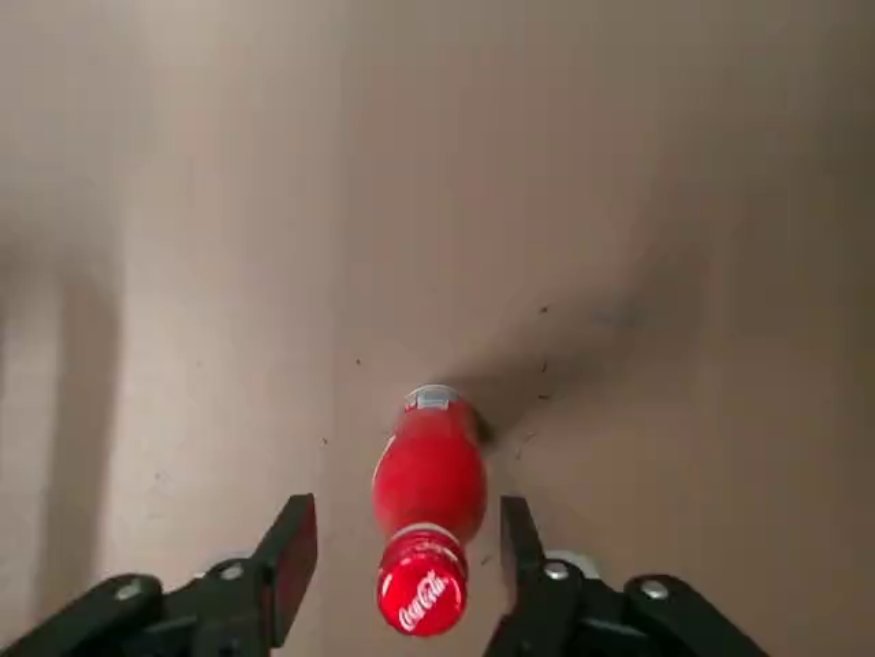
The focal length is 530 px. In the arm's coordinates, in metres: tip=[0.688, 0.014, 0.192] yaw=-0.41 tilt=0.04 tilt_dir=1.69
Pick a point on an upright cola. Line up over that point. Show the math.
Upright cola: at (427, 472)
Going straight down, the gripper lands at: (423, 442)
Gap right in the picture ≈ 0.002 m
Gap up in the picture ≈ -0.007 m
Picture right, in the arm's axes = (cos(yaw), sin(yaw)) = (cos(-0.41), sin(-0.41)) = (0.917, -0.399)
Picture up, in the arm's axes = (-sin(yaw), cos(yaw)) = (0.399, 0.917)
Move = gap right * picture right + gap up * picture up = 0.002 * (0.917, -0.399) + (-0.007) * (0.399, 0.917) = (-0.001, -0.007) m
New position = tip + move = (0.688, 0.014) + (-0.001, -0.007) = (0.687, 0.007) m
Length of the move = sqrt((-0.001)^2 + (-0.007)^2) = 0.007 m
Lined up before moving (within 0.02 m)? 0.007 < 0.02, so yes
